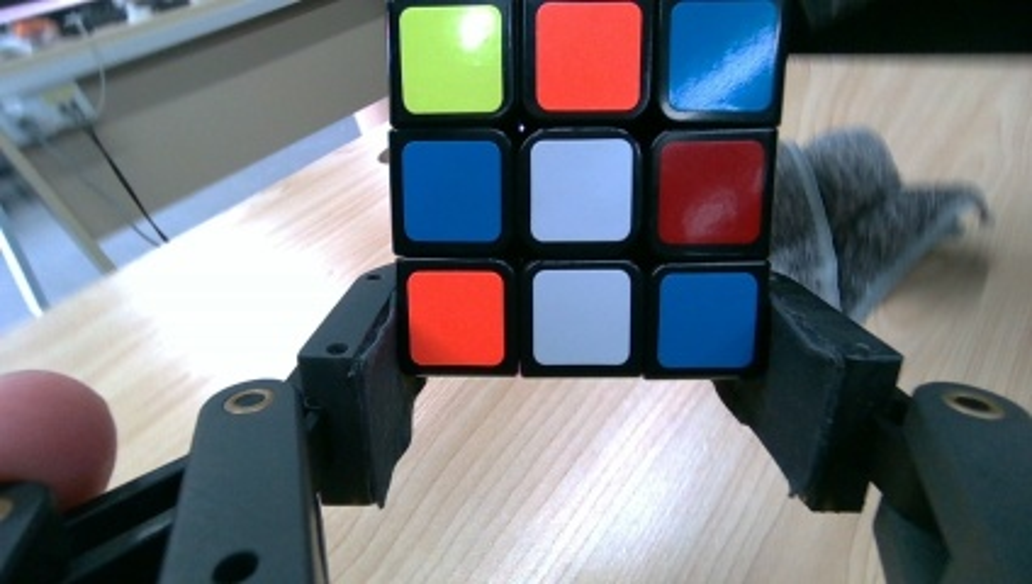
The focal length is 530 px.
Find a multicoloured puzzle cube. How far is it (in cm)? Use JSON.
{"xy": [585, 110], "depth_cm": 8.0}
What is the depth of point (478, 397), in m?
0.229
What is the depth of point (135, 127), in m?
1.292
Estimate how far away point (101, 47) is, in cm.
120.3
